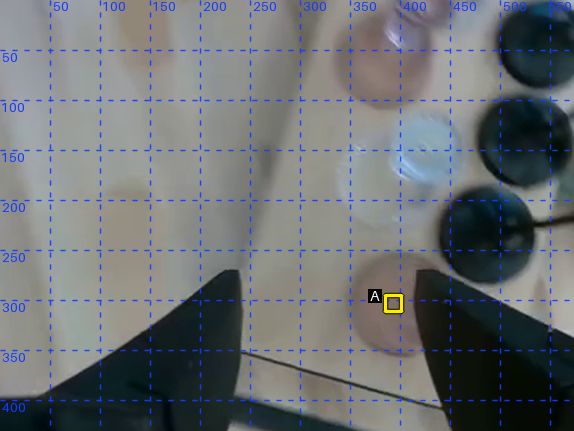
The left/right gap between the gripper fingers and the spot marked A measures 5.8 centimeters right.
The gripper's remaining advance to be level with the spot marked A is 19.3 centimeters.
